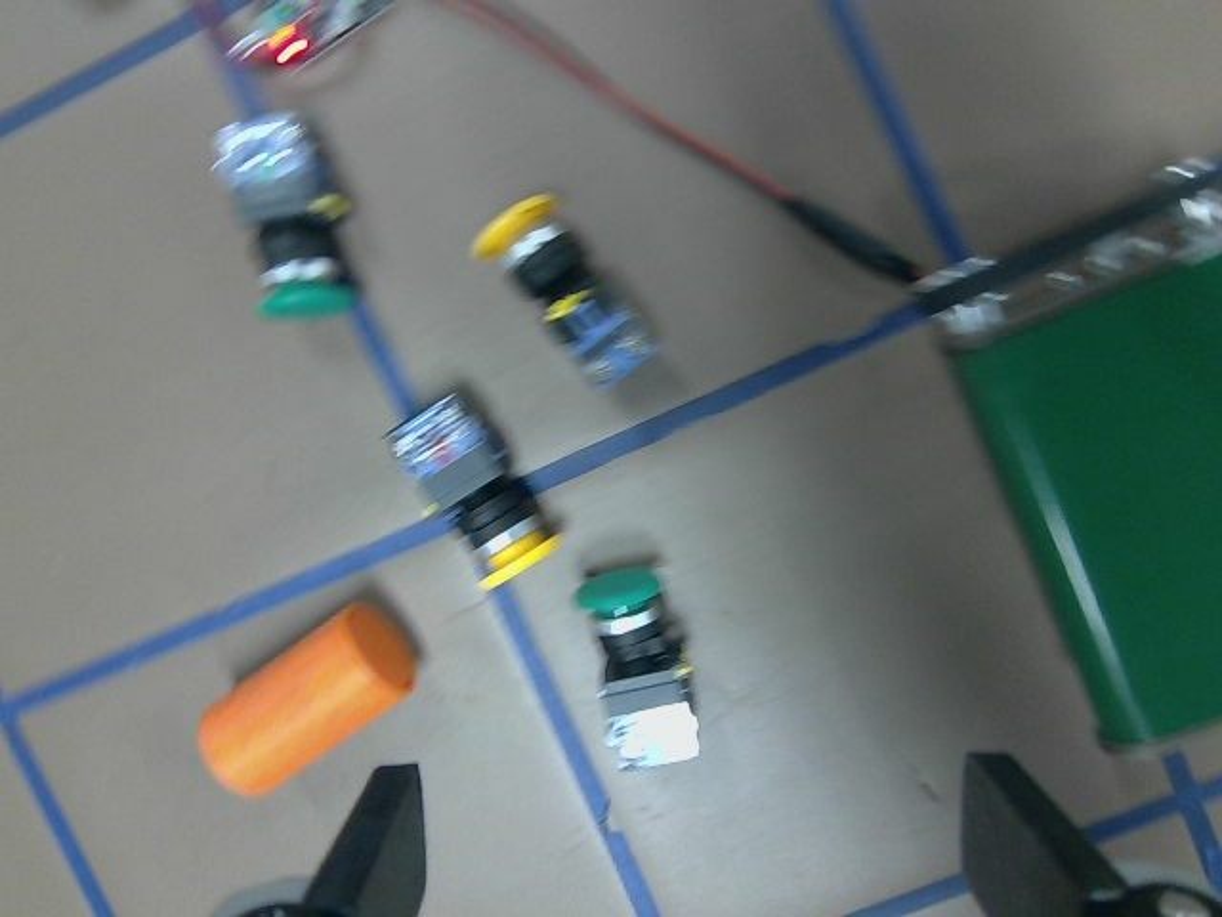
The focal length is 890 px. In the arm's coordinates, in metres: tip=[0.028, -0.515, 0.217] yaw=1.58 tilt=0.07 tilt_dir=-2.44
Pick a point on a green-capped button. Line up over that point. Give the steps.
Green-capped button: pixel (617, 593)
Where the gripper would land: (674, 563)
Gap right in the picture ≈ -0.023 m
Gap up in the picture ≈ -0.007 m
Picture right, in the arm's axes = (cos(yaw), sin(yaw)) = (cos(1.58), sin(1.58)) = (-0.009, 1.000)
Picture up, in the arm's axes = (-sin(yaw), cos(yaw)) = (-1.000, -0.009)
Move = gap right * picture right + gap up * picture up = -0.023 * (-0.009, 1.000) + (-0.007) * (-1.000, -0.009) = (0.007, -0.023) m
Goal = tip + move = (0.028, -0.515) + (0.007, -0.023) = (0.035, -0.538) m
Length of the move = sqrt(0.007^2 + (-0.023)^2) = 0.024 m
Lined up before moving (within 0.02 m)? 0.024 >= 0.02, so no
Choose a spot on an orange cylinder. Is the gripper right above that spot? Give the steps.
Orange cylinder: pixel (350, 669)
Where the gripper would land: (674, 563)
Gap right in the picture ≈ -0.129 m
Gap up in the picture ≈ -0.033 m
Picture right, in the arm's axes = (cos(yaw), sin(yaw)) = (cos(1.58), sin(1.58)) = (-0.009, 1.000)
Picture up, in the arm's axes = (-sin(yaw), cos(yaw)) = (-1.000, -0.009)
Move = gap right * picture right + gap up * picture up = -0.129 * (-0.009, 1.000) + (-0.033) * (-1.000, -0.009) = (0.034, -0.129) m
Goal = tip + move = (0.028, -0.515) + (0.034, -0.129) = (0.062, -0.644) m
Length of the move = sqrt(0.034^2 + (-0.129)^2) = 0.133 m
Lined up (within 0.02 m)? 0.133 >= 0.02, so no
